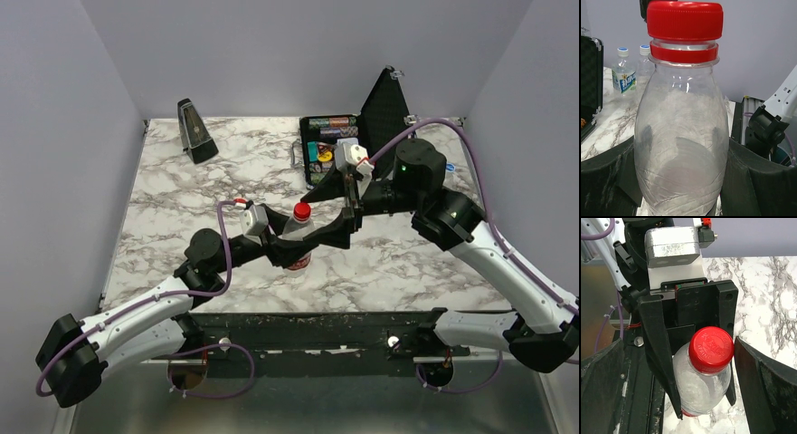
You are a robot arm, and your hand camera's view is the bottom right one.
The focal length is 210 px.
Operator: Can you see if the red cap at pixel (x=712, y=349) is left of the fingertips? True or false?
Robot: False.
